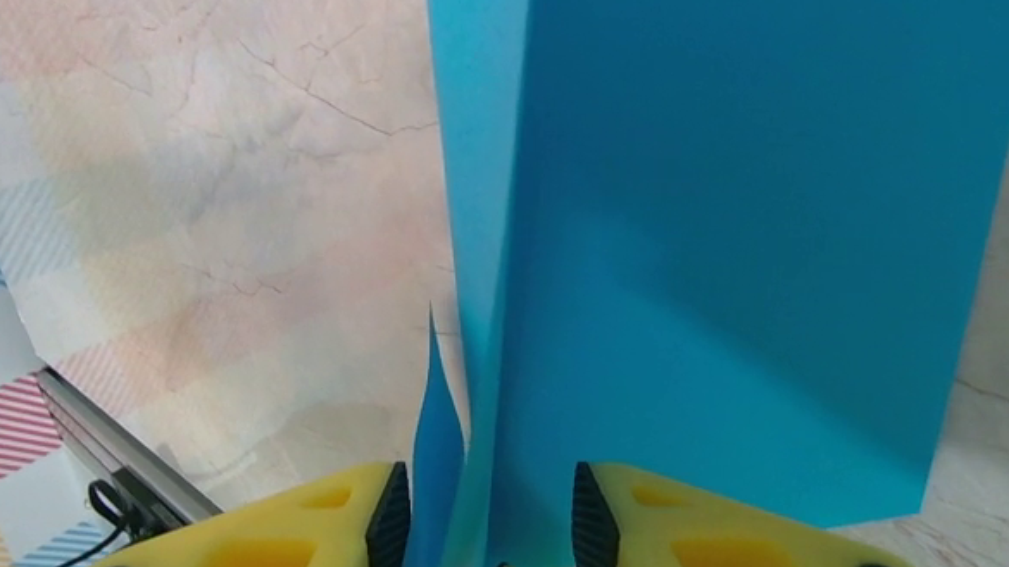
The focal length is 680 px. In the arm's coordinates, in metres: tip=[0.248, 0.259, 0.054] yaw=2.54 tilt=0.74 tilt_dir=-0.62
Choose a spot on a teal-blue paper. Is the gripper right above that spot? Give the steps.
Teal-blue paper: at (735, 99)
Going straight down, the gripper lands at: (650, 358)
Gap right in the image: about 0.008 m
Gap up in the image: about 0.048 m
Image right, in the arm's axes = (cos(yaw), sin(yaw)) = (cos(2.54), sin(2.54)) = (-0.824, 0.566)
Image up, in the arm's axes = (-sin(yaw), cos(yaw)) = (-0.566, -0.824)
Move = gap right * image right + gap up * image up = 0.008 * (-0.824, 0.566) + 0.048 * (-0.566, -0.824) = (-0.034, -0.035) m
Target = tip + move = (0.248, 0.259) + (-0.034, -0.035) = (0.214, 0.224) m
Distance to move = sqrt((-0.034)^2 + (-0.035)^2) = 0.049 m
Lined up (within 0.02 m)? 0.049 >= 0.02, so no
